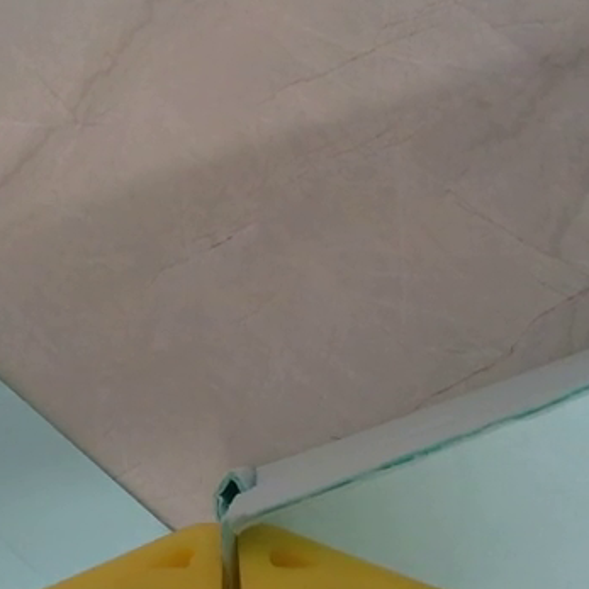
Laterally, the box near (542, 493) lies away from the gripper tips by 4.8cm to the right.
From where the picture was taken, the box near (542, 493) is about 10.1cm away.
